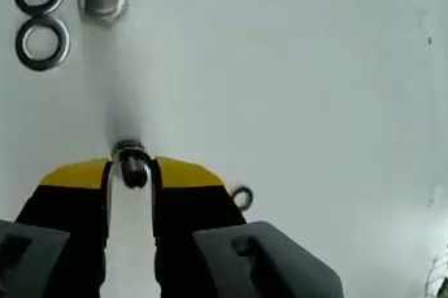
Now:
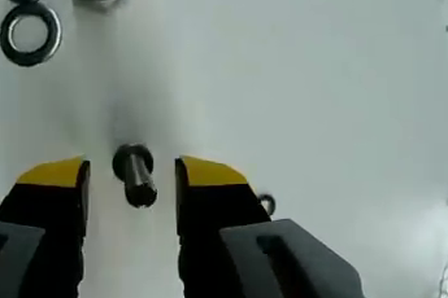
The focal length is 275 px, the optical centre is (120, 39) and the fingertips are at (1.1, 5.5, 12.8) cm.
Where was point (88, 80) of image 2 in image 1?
[93, 86]
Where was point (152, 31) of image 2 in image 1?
[149, 44]
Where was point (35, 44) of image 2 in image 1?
[47, 53]
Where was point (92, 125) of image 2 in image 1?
[97, 129]
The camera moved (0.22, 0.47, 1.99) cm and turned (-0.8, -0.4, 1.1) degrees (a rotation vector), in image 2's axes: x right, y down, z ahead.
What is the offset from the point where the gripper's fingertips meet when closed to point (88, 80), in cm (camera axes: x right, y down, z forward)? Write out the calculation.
Match in image 1: (93, 86)
Lens distortion: small
Without the rotation = (93, 86) rotated by (0.8, 0.4, -1.1) degrees = (96, 83)
Parallax in x = 96 - 88 = 8 px, too small to triangulate
Estimated depth ≈ 13.9 cm
Right of the camera = (x - centre x) × depth / focal length = (88 - 120) × 13.9 / 275 = -1.6 cm
Down from the camera = (y - centre y) × depth / focal length = (80 - 39) × 13.9 / 275 = 2.1 cm
Offset = (right, down, depth) - fingertips = (-1.6, 2.1, 13.9) - (1.1, 5.5, 12.8) = (-2.7, -3.4, 1.1) cm
If I closed now, would that point be between the fingertips? no
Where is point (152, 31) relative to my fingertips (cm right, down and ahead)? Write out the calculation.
Match in image 1: (149, 44)
Lens distortion: small
Without the rotation = (149, 44) rotated by (0.8, 0.4, -1.1) degrees = (151, 40)
Parallax in y = 40 - 31 = 9 px, too small to triangulate
Estimated depth ≈ 14.6 cm
Right of the camera = (x - centre x) × depth / focal length = (152 - 120) × 14.6 / 275 = 1.7 cm
Down from the camera = (y - centre y) × depth / focal length = (31 - 39) × 14.6 / 275 = -0.4 cm
Offset = (right, down, depth) - fingertips = (1.7, -0.4, 14.6) - (1.1, 5.5, 12.8) = (0.6, -5.9, 1.8) cm
If I closed now, would that point be between the fingertips? no
